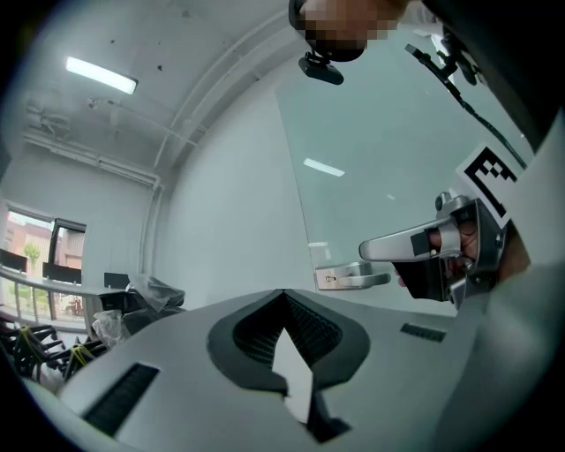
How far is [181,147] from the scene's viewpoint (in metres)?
2.230

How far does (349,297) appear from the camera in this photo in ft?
1.123

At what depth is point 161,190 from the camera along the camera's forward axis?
239.2cm

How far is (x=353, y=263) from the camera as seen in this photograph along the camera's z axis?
348 millimetres

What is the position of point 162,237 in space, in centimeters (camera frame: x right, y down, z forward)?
(-252.9, 23.6, 226.1)

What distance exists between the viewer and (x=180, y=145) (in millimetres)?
2167

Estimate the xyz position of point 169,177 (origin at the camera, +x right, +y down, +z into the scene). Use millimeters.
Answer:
(-2806, -1192, 2608)

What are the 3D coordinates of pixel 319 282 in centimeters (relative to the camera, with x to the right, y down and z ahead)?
(12.1, 18.6, 41.2)

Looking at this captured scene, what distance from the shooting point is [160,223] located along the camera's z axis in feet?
7.462

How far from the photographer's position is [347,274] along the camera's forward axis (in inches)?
13.73

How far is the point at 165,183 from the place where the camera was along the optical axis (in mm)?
2515

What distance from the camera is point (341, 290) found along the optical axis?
361 millimetres
